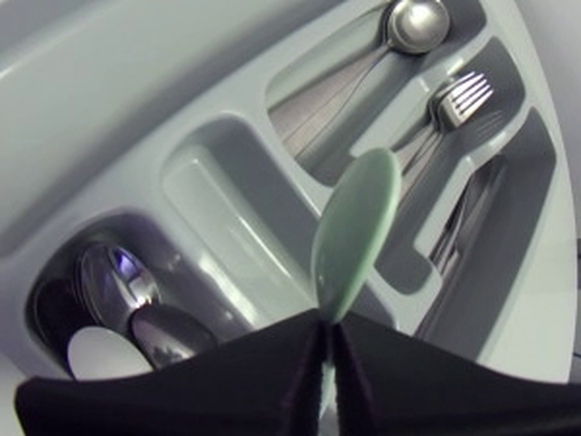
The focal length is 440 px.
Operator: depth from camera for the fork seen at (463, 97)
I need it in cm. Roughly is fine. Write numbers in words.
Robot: thirty-one centimetres
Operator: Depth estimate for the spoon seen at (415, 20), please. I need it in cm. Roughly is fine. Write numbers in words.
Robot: twenty-eight centimetres
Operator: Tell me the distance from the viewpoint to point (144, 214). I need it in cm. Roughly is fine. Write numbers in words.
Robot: fourteen centimetres
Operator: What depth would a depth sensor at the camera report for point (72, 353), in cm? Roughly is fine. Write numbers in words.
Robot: thirteen centimetres
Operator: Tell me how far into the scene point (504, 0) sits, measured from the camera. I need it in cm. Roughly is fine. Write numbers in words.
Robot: forty-six centimetres
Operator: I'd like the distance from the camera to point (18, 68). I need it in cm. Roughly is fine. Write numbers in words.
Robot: fifteen centimetres
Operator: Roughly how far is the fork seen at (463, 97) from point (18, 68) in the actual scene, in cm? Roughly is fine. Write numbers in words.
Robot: twenty-nine centimetres
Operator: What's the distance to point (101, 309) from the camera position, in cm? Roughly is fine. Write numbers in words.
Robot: fourteen centimetres
